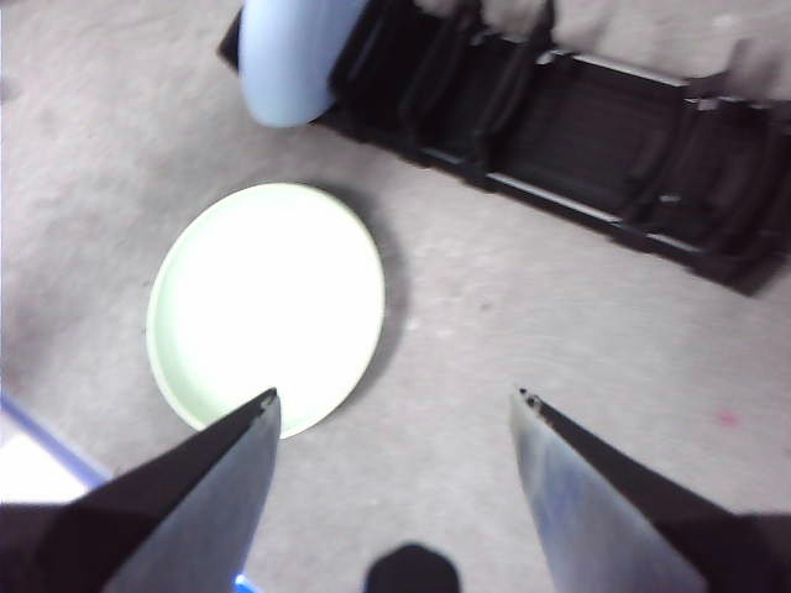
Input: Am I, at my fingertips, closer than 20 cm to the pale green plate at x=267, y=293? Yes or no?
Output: no
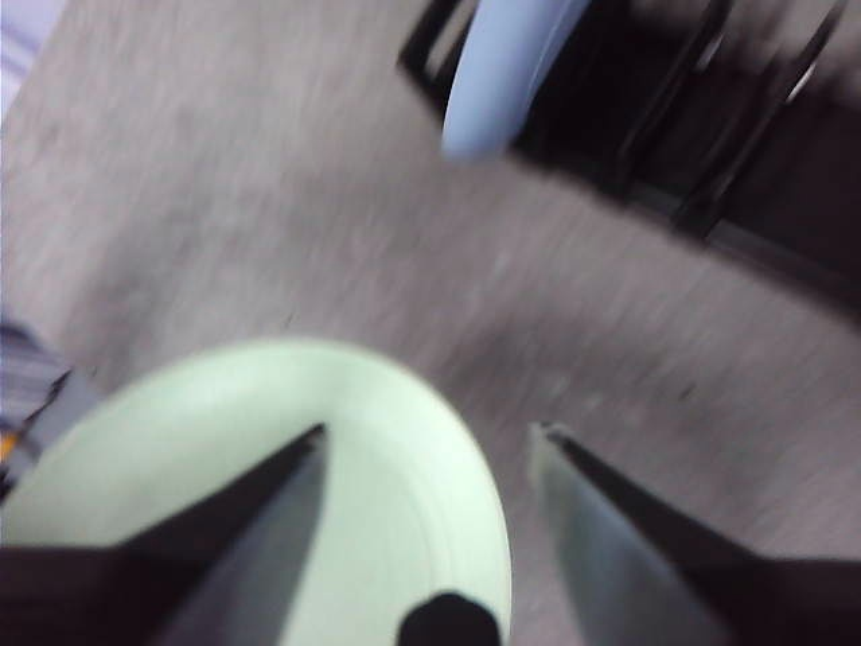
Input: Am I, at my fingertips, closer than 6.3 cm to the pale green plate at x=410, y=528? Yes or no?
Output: no
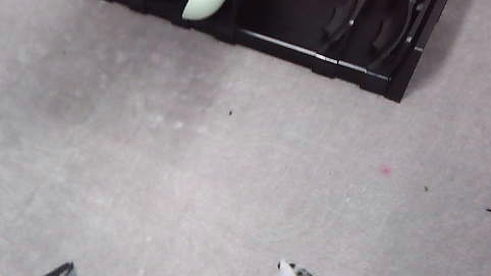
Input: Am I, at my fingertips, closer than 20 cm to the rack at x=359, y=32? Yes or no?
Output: no
